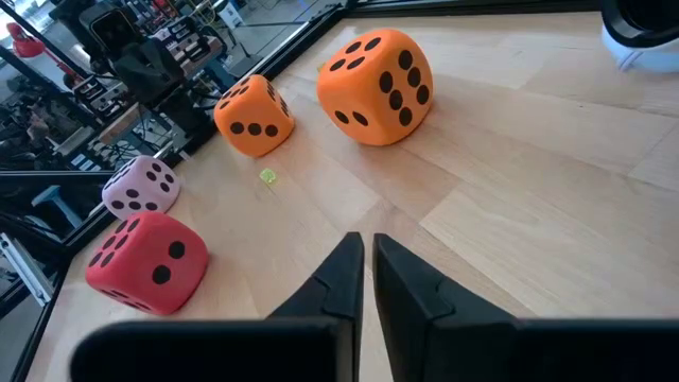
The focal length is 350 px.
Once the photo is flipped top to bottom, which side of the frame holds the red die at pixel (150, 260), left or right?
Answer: left
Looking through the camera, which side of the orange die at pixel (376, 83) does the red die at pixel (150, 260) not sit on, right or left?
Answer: right
